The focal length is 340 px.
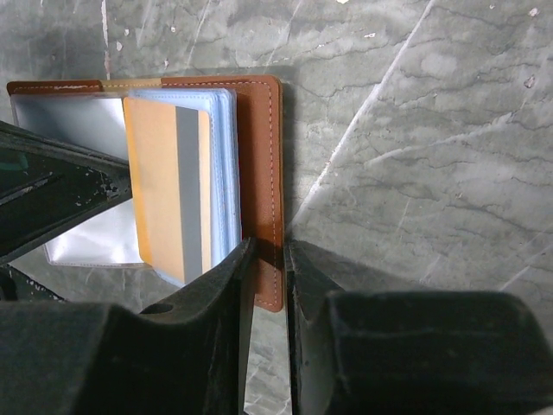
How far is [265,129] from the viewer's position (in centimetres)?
13.4

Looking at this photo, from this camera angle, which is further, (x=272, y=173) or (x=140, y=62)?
(x=140, y=62)

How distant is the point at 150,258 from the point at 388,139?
13.1 centimetres

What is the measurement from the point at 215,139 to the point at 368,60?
0.200 feet

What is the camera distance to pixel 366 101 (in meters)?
0.12

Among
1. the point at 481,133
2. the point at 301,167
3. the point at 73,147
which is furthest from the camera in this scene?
the point at 73,147

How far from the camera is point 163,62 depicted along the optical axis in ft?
0.51

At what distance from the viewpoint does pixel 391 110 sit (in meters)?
0.12

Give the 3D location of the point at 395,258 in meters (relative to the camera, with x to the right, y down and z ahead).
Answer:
(0.044, 0.021, 0.132)

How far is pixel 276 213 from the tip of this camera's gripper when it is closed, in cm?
1.4

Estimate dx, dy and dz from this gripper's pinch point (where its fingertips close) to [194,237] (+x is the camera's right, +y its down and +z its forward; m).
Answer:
(-0.036, -0.002, 0.002)

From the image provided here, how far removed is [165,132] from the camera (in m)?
0.14

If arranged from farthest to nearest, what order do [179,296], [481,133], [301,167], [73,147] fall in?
[73,147], [301,167], [481,133], [179,296]

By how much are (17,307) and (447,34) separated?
12.0cm

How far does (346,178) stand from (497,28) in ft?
0.21

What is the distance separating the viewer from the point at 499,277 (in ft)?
0.38

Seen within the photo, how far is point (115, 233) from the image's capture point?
0.19 m

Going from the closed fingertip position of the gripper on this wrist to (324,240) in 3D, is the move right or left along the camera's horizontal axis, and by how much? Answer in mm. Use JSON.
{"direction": "right", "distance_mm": 21}

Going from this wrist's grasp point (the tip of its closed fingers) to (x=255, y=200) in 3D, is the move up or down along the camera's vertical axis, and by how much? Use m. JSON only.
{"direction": "up", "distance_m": 0.019}

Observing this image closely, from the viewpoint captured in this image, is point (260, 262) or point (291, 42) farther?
point (260, 262)

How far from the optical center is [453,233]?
0.392ft

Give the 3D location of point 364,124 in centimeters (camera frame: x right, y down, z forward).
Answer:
(2.9, -2.9, 12.2)

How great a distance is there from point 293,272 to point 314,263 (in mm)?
49

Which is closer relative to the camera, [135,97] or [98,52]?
[135,97]

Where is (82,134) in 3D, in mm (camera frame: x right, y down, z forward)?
(-101, -36, 170)

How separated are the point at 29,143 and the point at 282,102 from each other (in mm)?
112

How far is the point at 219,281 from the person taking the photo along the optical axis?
0.316 ft
